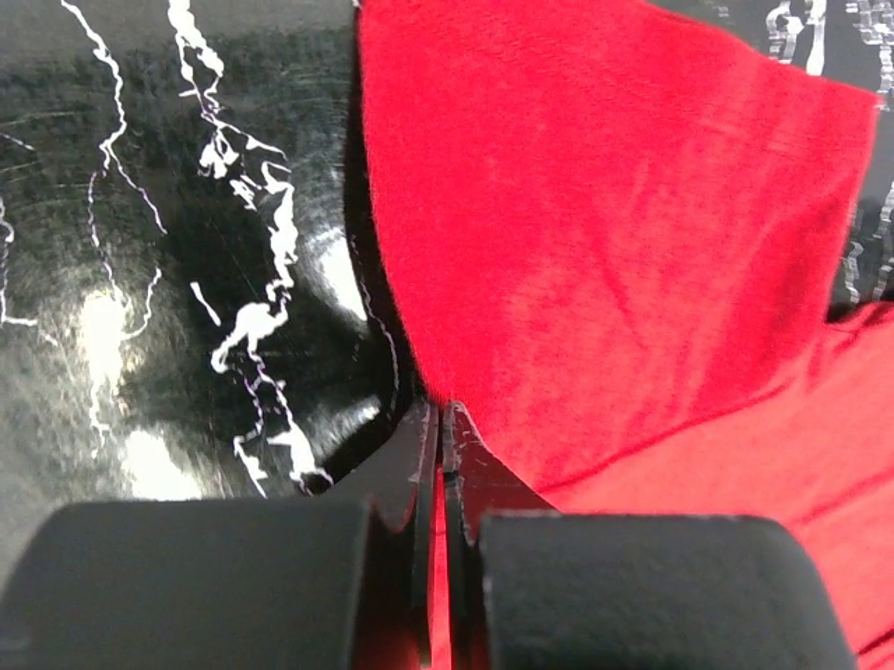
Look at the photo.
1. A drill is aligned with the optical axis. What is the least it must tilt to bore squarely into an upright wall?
61 degrees
